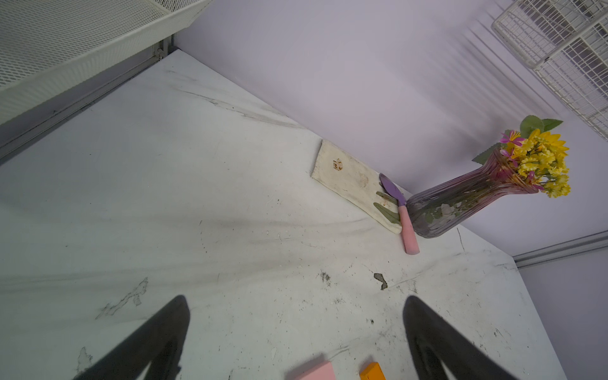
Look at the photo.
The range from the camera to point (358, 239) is 0.416 m.
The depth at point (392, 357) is 0.327 m.
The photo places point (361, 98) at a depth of 0.467 m.
